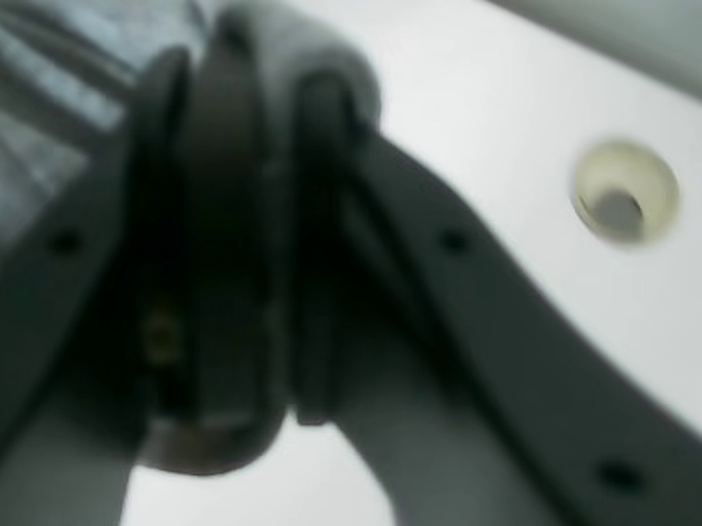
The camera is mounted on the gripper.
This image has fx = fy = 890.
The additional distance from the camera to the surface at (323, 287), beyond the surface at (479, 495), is 2.8 cm.
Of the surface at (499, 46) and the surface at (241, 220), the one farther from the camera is the surface at (499, 46).
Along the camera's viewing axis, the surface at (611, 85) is 55.4 cm out.
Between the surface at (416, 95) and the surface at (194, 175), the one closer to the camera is the surface at (194, 175).
